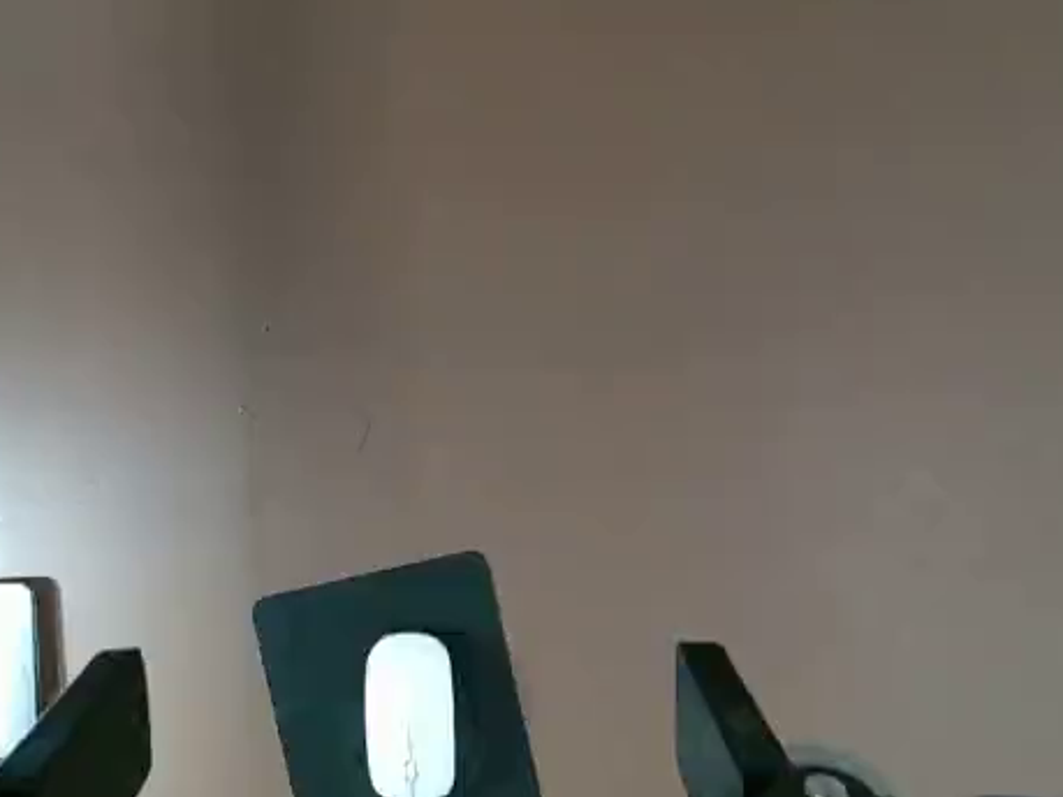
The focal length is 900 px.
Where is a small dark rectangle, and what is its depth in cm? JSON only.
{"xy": [318, 631], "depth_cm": 61.1}
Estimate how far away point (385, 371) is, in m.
0.612
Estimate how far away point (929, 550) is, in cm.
59.9
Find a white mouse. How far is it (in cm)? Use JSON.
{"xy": [406, 684], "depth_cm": 58.3}
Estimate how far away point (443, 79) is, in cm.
61.5
